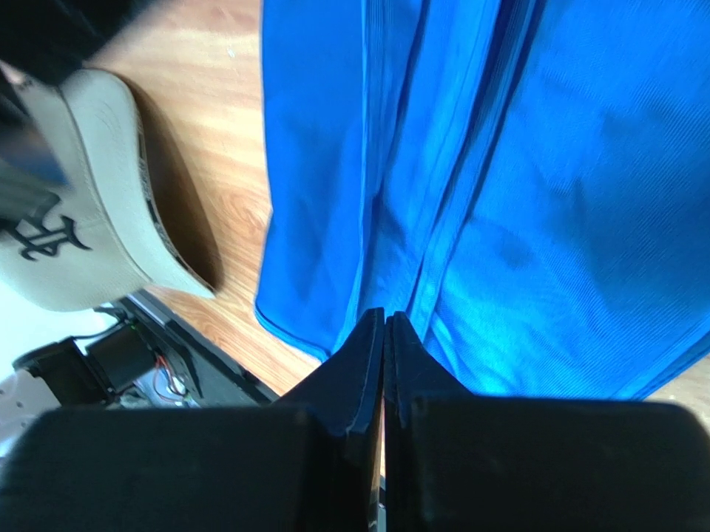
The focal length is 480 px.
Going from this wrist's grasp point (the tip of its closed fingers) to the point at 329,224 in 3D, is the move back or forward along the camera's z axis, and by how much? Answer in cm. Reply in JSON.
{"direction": "forward", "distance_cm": 4.0}

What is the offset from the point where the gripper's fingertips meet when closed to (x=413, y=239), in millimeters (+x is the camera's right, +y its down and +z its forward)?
(12, -26, 15)

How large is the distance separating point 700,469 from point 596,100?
0.097 meters

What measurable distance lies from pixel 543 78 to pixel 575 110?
1.1cm

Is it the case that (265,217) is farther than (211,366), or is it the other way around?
(211,366)

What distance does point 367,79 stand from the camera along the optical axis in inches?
5.79

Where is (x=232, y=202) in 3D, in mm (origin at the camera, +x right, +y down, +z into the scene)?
(-67, -35, 269)

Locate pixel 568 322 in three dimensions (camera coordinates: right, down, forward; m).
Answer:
(0.063, 0.017, 0.136)

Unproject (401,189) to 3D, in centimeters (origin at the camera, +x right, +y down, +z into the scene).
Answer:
(1.6, -2.6, 16.0)

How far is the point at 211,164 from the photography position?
265 mm

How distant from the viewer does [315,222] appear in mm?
192

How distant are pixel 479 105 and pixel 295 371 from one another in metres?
0.241

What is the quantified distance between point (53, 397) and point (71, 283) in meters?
0.179

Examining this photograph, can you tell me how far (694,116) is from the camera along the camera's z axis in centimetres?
9.3

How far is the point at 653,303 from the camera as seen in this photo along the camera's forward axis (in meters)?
0.116

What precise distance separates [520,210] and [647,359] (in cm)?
5.3

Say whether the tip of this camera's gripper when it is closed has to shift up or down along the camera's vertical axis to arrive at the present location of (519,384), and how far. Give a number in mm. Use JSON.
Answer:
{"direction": "down", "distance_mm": 24}

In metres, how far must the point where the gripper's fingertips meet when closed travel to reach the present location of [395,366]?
0.052

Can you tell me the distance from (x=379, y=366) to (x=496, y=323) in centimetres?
7.2

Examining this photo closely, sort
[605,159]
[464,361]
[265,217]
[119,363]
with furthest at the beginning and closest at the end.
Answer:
[119,363]
[265,217]
[464,361]
[605,159]

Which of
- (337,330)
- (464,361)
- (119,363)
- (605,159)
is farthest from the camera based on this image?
(119,363)

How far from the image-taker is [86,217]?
1.069 ft

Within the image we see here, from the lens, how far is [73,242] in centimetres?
33.2

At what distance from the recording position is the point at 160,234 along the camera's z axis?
0.919 feet

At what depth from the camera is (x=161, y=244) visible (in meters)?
0.287

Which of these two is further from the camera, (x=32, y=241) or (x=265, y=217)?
(x=32, y=241)

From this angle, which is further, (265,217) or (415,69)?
(265,217)
